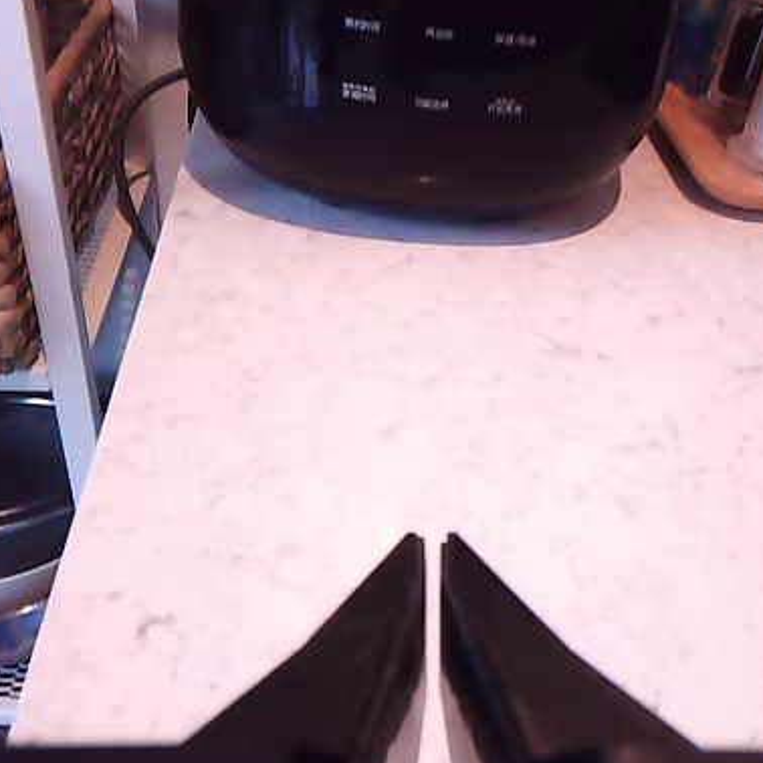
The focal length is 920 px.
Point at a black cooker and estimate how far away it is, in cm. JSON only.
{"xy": [437, 23], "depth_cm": 36.6}
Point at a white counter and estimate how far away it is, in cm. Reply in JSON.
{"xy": [568, 445], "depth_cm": 33.1}
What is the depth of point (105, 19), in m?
0.601
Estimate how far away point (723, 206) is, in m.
0.509
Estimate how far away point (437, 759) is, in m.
0.229
